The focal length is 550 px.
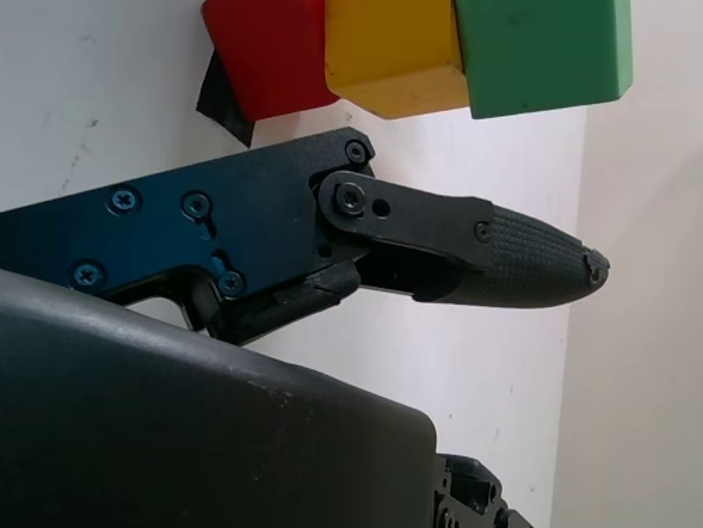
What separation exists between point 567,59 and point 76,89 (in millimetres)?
147

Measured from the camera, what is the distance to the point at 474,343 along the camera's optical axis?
1.301 feet

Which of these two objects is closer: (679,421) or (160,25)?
(160,25)

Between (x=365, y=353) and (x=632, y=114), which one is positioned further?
(x=632, y=114)

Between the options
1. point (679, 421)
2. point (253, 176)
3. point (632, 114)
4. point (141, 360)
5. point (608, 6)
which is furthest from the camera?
point (632, 114)

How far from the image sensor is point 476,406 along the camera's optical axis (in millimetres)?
396

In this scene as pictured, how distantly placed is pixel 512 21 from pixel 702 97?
0.649 metres

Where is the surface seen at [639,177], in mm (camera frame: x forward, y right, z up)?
(662, 357, 107)

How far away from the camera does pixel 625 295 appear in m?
0.622

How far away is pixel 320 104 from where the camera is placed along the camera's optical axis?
0.202 metres

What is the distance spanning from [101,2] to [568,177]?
0.512m

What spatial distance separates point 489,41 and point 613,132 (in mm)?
612

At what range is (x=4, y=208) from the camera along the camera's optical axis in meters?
0.154

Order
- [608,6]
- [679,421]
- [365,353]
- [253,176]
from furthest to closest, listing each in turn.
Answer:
[679,421] → [365,353] → [608,6] → [253,176]

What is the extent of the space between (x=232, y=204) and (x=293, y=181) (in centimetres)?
1.1

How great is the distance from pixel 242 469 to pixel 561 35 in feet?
0.503

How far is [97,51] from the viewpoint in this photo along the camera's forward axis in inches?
6.90

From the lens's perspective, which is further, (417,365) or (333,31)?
(417,365)

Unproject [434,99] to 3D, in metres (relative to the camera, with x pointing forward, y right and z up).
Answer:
(0.199, 0.030, 0.059)

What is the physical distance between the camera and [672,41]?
27.81 inches

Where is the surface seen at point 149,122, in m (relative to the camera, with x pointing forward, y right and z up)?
(0.189, -0.067, 0.047)

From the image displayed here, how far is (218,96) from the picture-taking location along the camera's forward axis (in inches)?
8.35

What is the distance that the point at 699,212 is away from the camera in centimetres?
61.9
